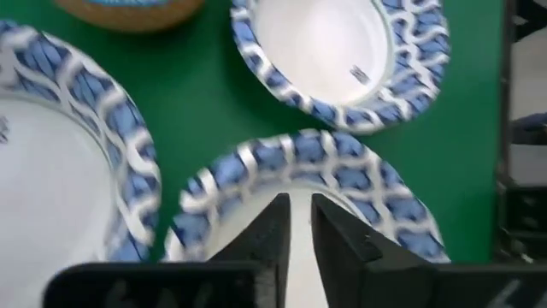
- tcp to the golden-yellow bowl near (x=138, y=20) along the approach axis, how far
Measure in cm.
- Approx. 8.0 cm.
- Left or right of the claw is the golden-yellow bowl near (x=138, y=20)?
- My answer: left.
